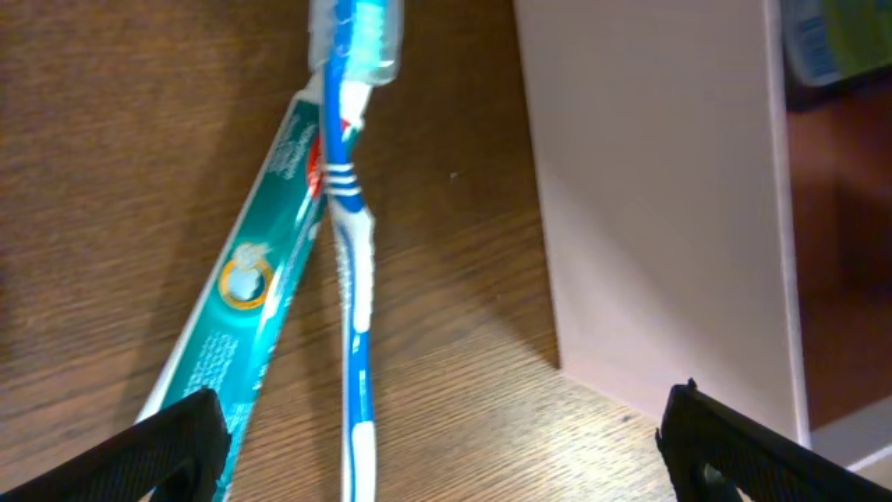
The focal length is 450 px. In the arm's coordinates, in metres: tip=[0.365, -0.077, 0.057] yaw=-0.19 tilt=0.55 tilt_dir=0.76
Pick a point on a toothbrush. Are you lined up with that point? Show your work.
Toothbrush: pixel (356, 279)
Going straight down, the gripper lands at: (377, 343)
Error right in the image ≈ -0.011 m
Error up in the image ≈ 0.024 m
Image right, in the arm's axes = (cos(yaw), sin(yaw)) = (cos(-0.19), sin(-0.19)) = (0.982, -0.189)
Image up, in the arm's axes = (-sin(yaw), cos(yaw)) = (0.189, 0.982)
Move = error right · image right + error up · image up = -0.011 · (0.982, -0.189) + 0.024 · (0.189, 0.982) = (-0.006, 0.026) m
Target = tip + move = (0.365, -0.077) + (-0.006, 0.026) = (0.359, -0.051) m
Distance to move = √((-0.006)² + 0.026²) = 0.027 m
Lined up (within 0.02 m)? 0.027 ≥ 0.02, so no
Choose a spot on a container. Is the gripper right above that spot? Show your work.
Container: pixel (655, 195)
Going straight down, the gripper lands at: (377, 343)
Error right in the image ≈ 0.067 m
Error up in the image ≈ 0.050 m
Image right, in the arm's axes = (cos(yaw), sin(yaw)) = (cos(-0.19), sin(-0.19)) = (0.982, -0.189)
Image up, in the arm's axes = (-sin(yaw), cos(yaw)) = (0.189, 0.982)
Move = error right · image right + error up · image up = 0.067 · (0.982, -0.189) + 0.050 · (0.189, 0.982) = (0.075, 0.036) m
Target = tip + move = (0.365, -0.077) + (0.075, 0.036) = (0.440, -0.041) m
Distance to move = √(0.075² + 0.036²) = 0.083 m
Lined up (within 0.02 m)? 0.083 ≥ 0.02, so no
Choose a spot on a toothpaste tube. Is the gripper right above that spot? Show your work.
Toothpaste tube: pixel (252, 307)
Going straight down, the gripper lands at: (377, 343)
Error right in the image ≈ -0.040 m
Error up in the image ≈ 0.017 m
Image right, in the arm's axes = (cos(yaw), sin(yaw)) = (cos(-0.19), sin(-0.19)) = (0.982, -0.189)
Image up, in the arm's axes = (-sin(yaw), cos(yaw)) = (0.189, 0.982)
Move = error right · image right + error up · image up = -0.040 · (0.982, -0.189) + 0.017 · (0.189, 0.982) = (-0.036, 0.024) m
Target = tip + move = (0.365, -0.077) + (-0.036, 0.024) = (0.329, -0.053) m
Distance to move = √((-0.036)² + 0.024²) = 0.043 m
Lined up (within 0.02 m)? 0.043 ≥ 0.02, so no
